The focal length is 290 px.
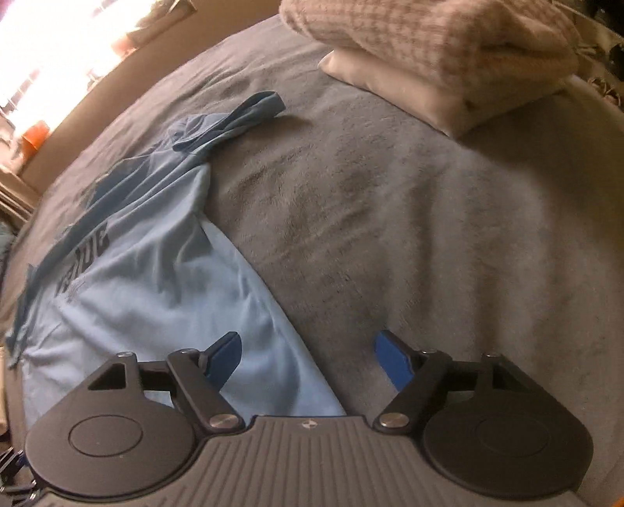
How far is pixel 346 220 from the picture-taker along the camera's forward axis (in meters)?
0.191

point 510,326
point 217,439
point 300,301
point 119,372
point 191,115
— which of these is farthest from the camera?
point 191,115

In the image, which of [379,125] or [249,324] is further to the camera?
[379,125]

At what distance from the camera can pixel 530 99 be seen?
0.547 ft

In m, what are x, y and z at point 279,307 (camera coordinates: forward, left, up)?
(0.177, 0.020, -0.024)

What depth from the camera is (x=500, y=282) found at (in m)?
0.138

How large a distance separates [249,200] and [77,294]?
26.6 centimetres

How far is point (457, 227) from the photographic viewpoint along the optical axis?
0.161 m

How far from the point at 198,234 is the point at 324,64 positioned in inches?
10.07

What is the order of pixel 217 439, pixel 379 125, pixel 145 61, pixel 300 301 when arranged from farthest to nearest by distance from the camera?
pixel 145 61 > pixel 379 125 > pixel 300 301 > pixel 217 439

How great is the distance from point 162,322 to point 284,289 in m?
0.109

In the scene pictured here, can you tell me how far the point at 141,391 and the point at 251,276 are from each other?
0.132 m

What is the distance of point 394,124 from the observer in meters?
0.220

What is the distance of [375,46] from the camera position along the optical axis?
0.177 metres

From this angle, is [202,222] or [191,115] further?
[191,115]

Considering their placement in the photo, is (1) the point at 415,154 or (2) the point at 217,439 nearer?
(2) the point at 217,439

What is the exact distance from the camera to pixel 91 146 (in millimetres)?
646

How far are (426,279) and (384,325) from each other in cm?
3.6

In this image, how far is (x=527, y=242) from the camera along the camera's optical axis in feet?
0.461

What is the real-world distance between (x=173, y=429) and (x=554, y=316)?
17.8 cm

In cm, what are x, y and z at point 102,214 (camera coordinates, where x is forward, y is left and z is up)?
(33.2, 29.6, 7.7)

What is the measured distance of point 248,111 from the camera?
0.900 feet

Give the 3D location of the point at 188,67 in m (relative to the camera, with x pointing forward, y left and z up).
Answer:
(0.589, 0.327, 0.537)
